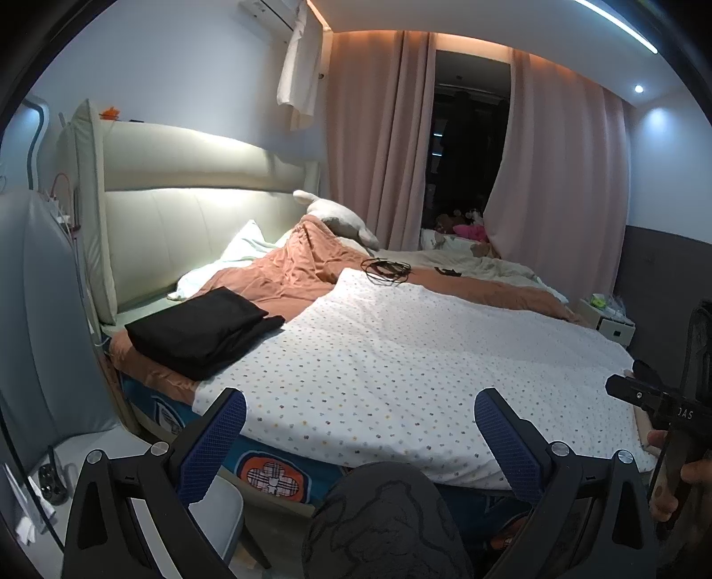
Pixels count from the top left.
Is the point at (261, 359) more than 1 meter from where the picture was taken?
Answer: no
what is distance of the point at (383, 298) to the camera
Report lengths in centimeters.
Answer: I'd say 105.2 centimeters.
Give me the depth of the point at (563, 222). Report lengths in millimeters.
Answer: The camera is 1494 millimeters from the point at (563, 222).
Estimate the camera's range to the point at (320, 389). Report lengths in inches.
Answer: That's 19.2 inches.
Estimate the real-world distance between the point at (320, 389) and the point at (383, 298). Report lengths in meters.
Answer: Roughly 0.619 meters in a straight line.
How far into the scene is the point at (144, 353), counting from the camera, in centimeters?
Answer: Depth: 46.0 centimeters.
